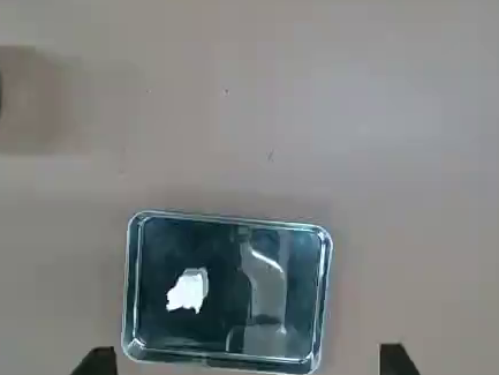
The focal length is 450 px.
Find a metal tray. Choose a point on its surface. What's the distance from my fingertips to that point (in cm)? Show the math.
Where the fingertips would meet: pixel (252, 347), depth ~ 15.6 cm
Metal tray: pixel (258, 321), depth ~ 59.1 cm
Ahead = object depth - fingertip depth = 59.1 - 15.6 = 43.5 cm
Right of the fingertips ~ -1.6 cm
Down from the fingertips ~ 11.7 cm
Straight-line distance = sqrt(ahead**2 + right**2 + down**2) = sqrt(43.5**2 + (-1.6)**2 + 11.7**2) = 45.1 cm
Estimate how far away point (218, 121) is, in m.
0.58
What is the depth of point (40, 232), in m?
0.60
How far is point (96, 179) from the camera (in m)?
0.59
